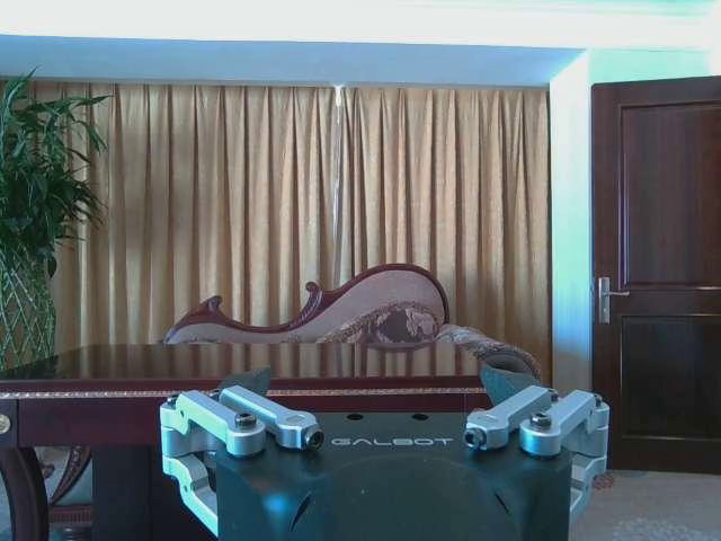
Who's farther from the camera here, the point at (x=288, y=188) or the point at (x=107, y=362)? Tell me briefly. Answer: the point at (x=288, y=188)
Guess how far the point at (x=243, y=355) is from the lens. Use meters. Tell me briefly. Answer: The depth is 1.22 m.
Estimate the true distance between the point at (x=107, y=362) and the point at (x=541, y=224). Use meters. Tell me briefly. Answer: Best guess: 2.96 m.
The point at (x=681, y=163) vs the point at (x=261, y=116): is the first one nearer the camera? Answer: yes
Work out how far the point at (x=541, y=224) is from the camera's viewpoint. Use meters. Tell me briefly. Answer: That's 3.24 m.
